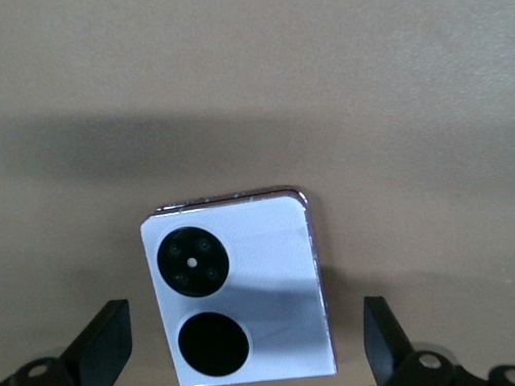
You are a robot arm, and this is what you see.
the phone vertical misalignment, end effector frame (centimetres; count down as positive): -1.6
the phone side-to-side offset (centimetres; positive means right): -0.6
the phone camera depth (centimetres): 16.3
